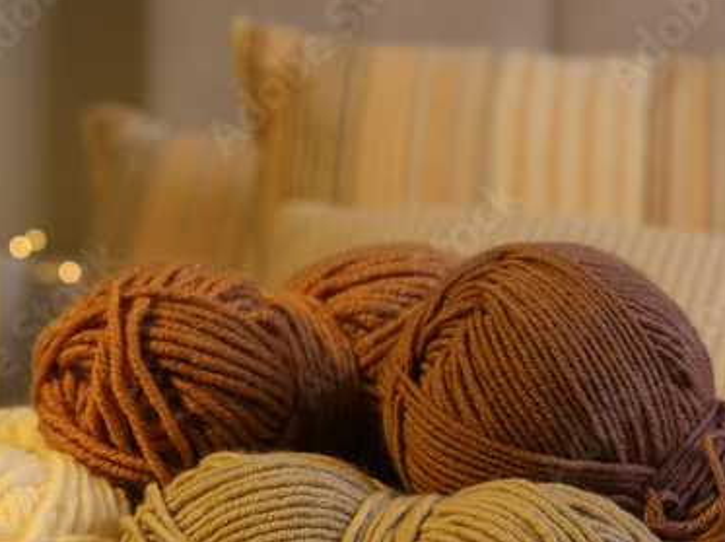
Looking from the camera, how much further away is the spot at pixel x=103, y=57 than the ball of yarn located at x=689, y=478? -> By about 0.771 metres.
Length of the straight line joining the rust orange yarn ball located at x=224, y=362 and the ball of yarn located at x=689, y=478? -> 0.148 metres or so.
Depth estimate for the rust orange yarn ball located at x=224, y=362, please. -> It's 0.692 metres away.
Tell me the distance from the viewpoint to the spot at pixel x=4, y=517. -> Around 0.667 metres.
